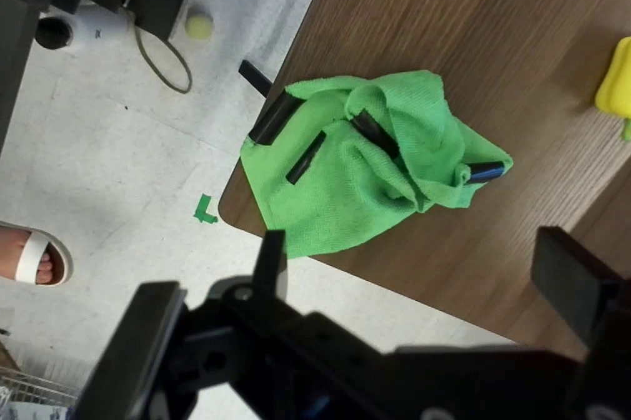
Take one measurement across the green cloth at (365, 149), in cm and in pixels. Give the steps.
Physical span ≈ 16.9 cm
Opposite edges: (252, 189), (457, 118)
Span in pixels = √((457 - 252)² + (189 - 118)²) = 217 px
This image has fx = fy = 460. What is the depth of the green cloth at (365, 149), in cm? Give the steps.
Depth = focal length × physical span / span in pixels = 460 × 16.9 / 217 = 35.8 cm
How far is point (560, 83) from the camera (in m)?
0.35
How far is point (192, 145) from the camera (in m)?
1.10
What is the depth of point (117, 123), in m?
1.07
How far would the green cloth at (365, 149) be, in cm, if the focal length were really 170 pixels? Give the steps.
Depth = focal length × physical span / span in pixels = 170 × 16.9 / 217 = 13.2 cm
